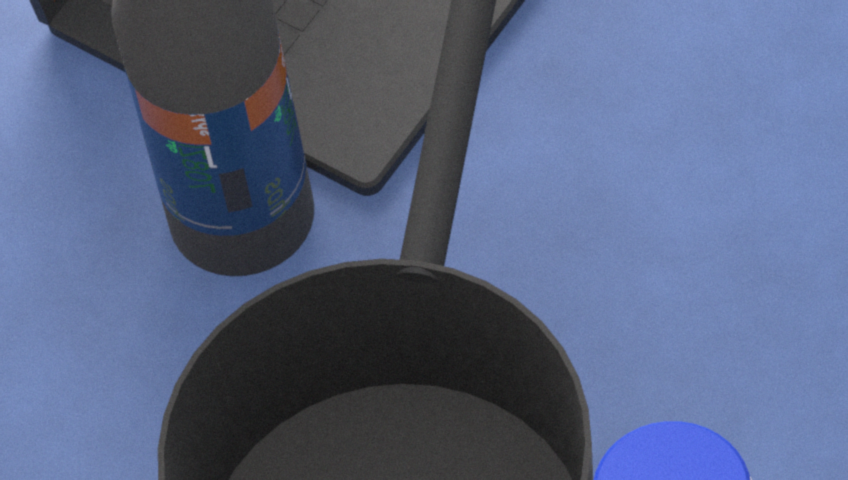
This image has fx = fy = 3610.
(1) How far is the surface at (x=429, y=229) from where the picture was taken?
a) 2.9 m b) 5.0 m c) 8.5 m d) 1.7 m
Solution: d
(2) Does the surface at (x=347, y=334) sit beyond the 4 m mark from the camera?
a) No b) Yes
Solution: a
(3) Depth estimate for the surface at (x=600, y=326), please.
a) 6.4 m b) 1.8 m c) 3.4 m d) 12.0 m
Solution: b
